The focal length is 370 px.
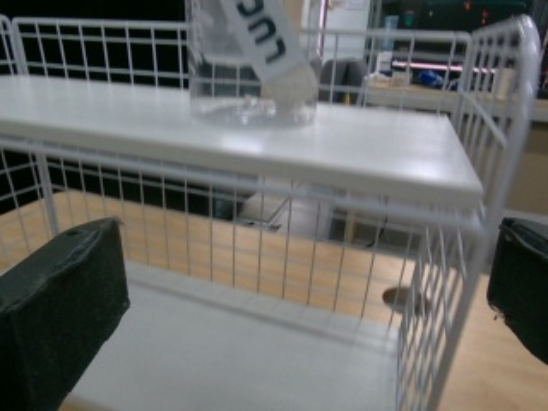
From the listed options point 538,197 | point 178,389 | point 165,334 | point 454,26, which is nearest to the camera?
point 178,389

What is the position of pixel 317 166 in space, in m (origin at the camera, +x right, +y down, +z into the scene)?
(0.017, -0.015, 0.148)

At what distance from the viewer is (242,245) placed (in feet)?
1.533

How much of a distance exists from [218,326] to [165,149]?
203 millimetres

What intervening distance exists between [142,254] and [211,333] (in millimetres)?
173

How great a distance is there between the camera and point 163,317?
32.9 centimetres

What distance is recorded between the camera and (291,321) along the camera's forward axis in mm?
329

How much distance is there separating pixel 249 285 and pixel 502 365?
0.783ft

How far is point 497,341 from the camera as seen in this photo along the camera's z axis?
1.101 feet

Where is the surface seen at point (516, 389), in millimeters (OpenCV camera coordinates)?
(190, 145, 290)

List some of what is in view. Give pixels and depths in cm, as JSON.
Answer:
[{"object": "jar", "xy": [256, 77], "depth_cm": 19.4}]

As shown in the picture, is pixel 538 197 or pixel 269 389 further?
pixel 538 197

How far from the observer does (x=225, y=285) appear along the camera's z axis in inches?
15.38

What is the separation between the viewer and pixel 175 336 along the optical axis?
1.012 feet

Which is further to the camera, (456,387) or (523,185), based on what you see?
(523,185)

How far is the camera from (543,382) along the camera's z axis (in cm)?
29.6

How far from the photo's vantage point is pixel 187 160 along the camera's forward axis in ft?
0.537

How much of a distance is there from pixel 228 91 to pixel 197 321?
0.211m
